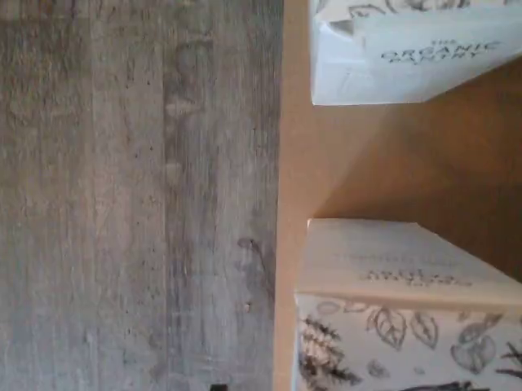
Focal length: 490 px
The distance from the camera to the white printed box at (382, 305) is five inches.
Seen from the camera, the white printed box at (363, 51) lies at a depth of five inches.
